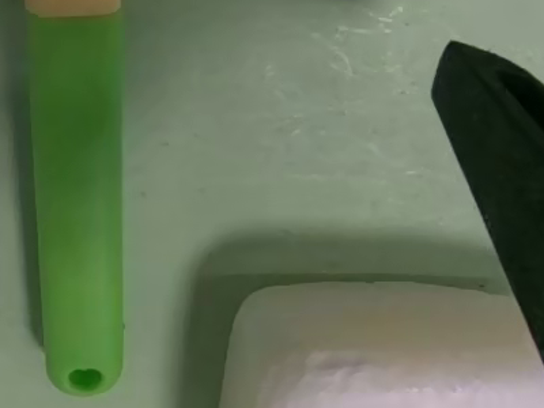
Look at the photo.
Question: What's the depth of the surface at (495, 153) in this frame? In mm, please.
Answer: 119

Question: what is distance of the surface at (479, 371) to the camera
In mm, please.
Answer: 161

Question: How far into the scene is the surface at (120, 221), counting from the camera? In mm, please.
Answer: 147

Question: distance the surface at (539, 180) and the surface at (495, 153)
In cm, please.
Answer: 1.1

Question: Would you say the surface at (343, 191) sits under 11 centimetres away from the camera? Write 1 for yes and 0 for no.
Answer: 0

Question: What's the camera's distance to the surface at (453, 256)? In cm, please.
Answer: 18.1

